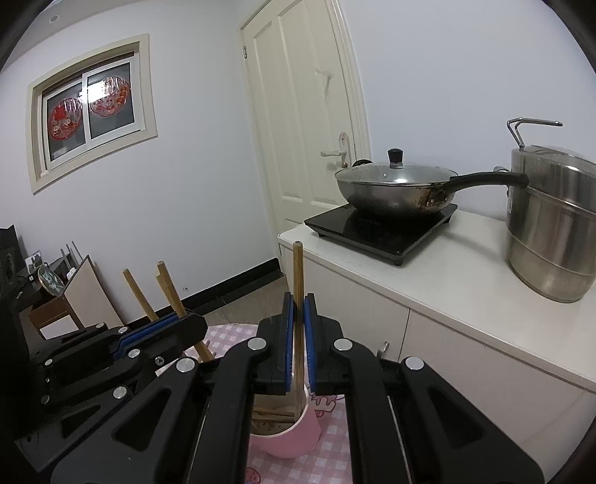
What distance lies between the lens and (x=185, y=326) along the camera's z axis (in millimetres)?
112

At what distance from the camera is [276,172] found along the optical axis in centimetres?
146.2

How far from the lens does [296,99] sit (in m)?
1.034

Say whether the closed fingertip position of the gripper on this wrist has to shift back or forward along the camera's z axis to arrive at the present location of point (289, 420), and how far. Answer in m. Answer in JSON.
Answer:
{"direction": "forward", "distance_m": 0.063}

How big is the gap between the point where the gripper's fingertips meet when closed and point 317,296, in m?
0.443

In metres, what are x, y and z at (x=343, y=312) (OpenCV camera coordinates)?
(0.103, 0.153, 0.486)

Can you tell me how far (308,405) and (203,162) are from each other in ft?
5.050

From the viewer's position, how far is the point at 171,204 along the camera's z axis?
1346 millimetres

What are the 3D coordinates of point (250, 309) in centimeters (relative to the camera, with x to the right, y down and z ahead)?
(-32.9, 46.7, 154.9)

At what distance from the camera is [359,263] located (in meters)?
0.440

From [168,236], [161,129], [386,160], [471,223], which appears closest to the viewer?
[471,223]

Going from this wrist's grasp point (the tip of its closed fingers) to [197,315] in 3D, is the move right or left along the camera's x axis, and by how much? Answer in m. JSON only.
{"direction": "left", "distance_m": 0.058}

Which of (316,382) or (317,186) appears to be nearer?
(316,382)

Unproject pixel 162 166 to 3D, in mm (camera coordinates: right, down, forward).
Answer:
(-869, -490, 1245)

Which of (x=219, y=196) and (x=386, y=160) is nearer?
(x=386, y=160)

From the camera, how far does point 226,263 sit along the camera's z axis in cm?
168.8

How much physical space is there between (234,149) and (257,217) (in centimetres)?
54.3

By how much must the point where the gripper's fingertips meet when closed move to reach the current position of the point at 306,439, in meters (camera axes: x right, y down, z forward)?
(0.008, 0.162, 0.041)

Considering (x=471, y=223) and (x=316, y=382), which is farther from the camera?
(x=471, y=223)

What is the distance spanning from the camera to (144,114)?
106.7 cm

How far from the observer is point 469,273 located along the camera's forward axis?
0.335 meters

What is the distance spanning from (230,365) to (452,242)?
21.00 inches

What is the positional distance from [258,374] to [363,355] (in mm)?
37

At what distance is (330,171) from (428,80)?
637 mm

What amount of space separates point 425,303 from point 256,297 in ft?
4.913

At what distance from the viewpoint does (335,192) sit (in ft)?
3.592

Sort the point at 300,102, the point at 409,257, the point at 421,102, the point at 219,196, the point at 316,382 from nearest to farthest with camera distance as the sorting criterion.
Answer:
1. the point at 316,382
2. the point at 409,257
3. the point at 421,102
4. the point at 300,102
5. the point at 219,196
